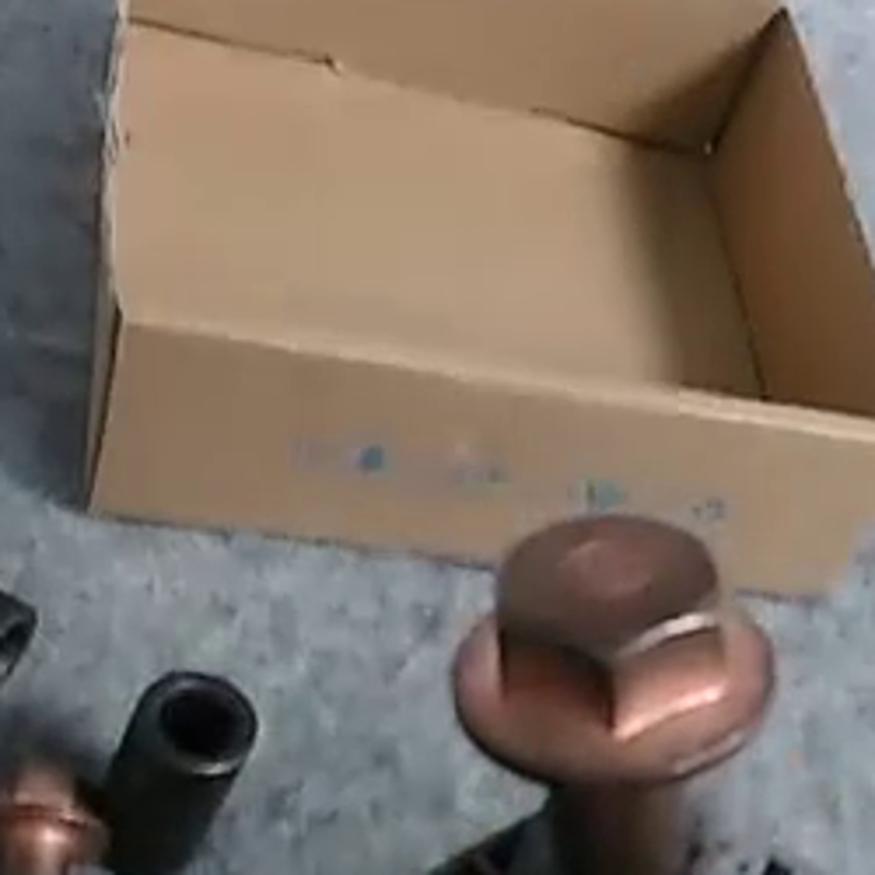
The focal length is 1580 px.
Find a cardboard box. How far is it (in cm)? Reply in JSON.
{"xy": [488, 243], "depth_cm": 35.1}
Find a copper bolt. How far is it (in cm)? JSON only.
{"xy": [43, 831], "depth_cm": 22.7}
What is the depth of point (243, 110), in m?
0.348
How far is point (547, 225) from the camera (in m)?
0.364
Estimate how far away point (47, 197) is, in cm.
30.6
